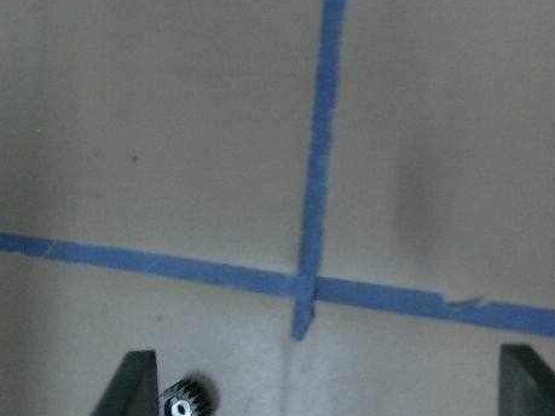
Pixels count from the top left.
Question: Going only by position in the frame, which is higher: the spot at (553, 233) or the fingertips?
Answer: the spot at (553, 233)

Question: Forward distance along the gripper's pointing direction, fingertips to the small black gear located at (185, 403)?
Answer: approx. 8.0 centimeters

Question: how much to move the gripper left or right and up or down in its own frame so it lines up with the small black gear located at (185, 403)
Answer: left 5.5 centimeters, then down 5.9 centimeters

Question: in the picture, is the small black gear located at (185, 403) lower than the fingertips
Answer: yes

